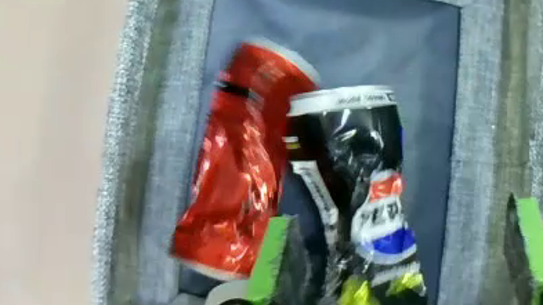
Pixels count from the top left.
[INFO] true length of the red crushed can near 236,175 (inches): 5
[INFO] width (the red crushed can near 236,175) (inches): 2
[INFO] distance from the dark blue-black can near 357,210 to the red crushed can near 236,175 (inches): 3
